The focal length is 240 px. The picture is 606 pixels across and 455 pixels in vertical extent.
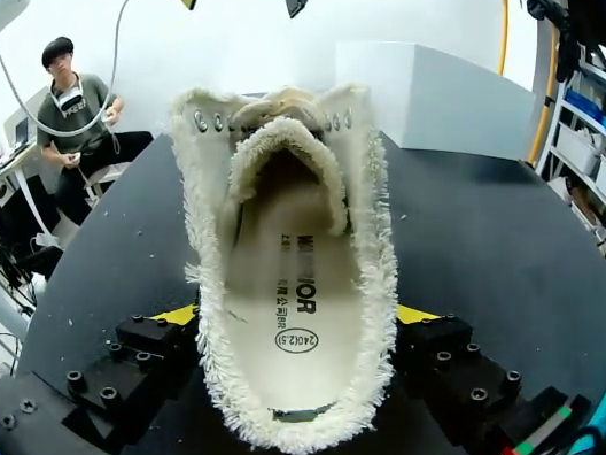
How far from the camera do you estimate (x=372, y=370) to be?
0.065 meters

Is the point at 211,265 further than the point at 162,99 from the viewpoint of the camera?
No

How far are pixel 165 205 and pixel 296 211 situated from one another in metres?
0.132

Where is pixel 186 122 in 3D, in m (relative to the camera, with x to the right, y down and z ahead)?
(-0.048, -0.044, 0.086)

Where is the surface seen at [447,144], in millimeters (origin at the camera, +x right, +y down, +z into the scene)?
(207, -117, 287)

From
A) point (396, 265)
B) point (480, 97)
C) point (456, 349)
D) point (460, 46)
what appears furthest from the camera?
point (460, 46)

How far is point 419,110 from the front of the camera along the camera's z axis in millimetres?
254

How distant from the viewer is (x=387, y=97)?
0.297m

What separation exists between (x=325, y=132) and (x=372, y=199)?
70 millimetres

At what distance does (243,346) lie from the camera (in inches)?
3.52

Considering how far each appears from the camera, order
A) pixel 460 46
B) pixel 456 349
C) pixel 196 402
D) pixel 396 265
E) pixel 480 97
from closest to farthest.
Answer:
pixel 456 349 < pixel 196 402 < pixel 396 265 < pixel 480 97 < pixel 460 46

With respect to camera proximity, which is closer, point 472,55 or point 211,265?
point 211,265

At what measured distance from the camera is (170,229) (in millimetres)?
170

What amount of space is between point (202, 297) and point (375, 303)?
0.060 m

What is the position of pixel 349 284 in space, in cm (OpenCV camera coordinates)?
(2.2, 2.7, 11.2)

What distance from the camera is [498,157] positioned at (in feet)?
1.005

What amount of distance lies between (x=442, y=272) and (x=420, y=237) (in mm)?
36

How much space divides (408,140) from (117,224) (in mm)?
345

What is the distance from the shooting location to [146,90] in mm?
1123

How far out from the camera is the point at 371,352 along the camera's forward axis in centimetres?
6.9

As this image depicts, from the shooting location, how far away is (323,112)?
0.448 ft

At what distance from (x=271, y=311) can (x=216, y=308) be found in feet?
0.111

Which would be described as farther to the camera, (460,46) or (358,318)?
(460,46)
